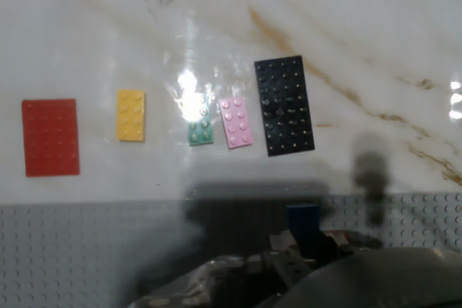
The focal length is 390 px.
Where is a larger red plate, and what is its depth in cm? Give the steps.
Pixel: (50, 137)
Edge pixels: (48, 99), (52, 176)
Size in pixels = √((52 - 48)² + (176 - 99)²) = 77 px
Actual size ≈ 4.7 cm
Distance from the camera = focal length · actual size / size in pixels = 390 · 4.7 / 77 = 23.8 cm
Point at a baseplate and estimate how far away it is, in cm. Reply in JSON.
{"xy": [44, 248], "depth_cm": 24.4}
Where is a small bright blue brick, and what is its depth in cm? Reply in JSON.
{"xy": [302, 220], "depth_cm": 19.6}
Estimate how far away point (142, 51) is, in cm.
24.9
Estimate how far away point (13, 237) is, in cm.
24.2
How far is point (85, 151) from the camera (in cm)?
24.7
